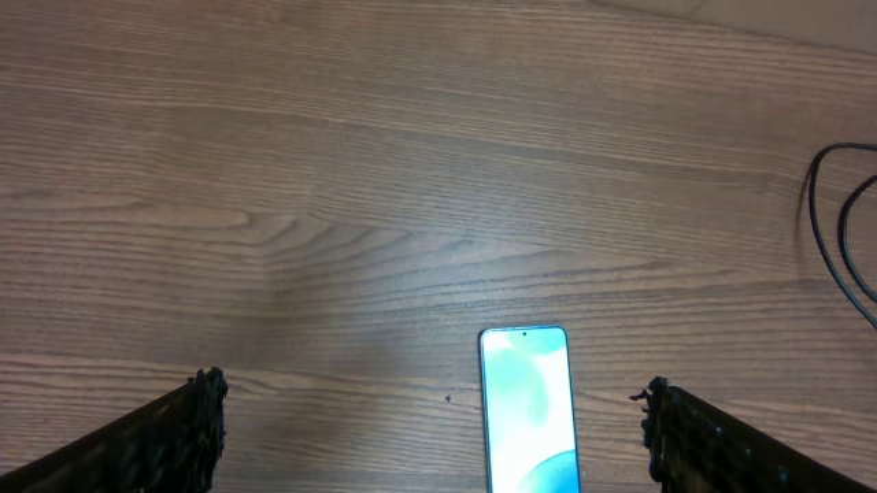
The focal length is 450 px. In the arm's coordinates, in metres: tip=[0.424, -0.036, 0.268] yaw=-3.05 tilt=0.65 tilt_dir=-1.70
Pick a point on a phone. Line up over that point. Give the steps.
Phone: pixel (525, 351)
Where the gripper would land: (381, 348)
Offset right in the picture ≈ 0.117 m
Offset up in the picture ≈ -0.003 m
Picture right, in the arm's axes = (cos(yaw), sin(yaw)) = (cos(-3.05), sin(-3.05)) = (-0.996, -0.091)
Picture up, in the arm's axes = (-sin(yaw), cos(yaw)) = (0.091, -0.996)
Move = offset right × picture right + offset up × picture up = 0.117 × (-0.996, -0.091) + (-0.003) × (0.091, -0.996) = (-0.117, -0.008) m
Goal = tip + move = (0.424, -0.036) + (-0.117, -0.008) = (0.307, -0.044) m
Length of the move = √((-0.117)² + (-0.008)²) = 0.117 m
Lined up before the move (within 0.02 m)? 0.117 ≥ 0.02, so no
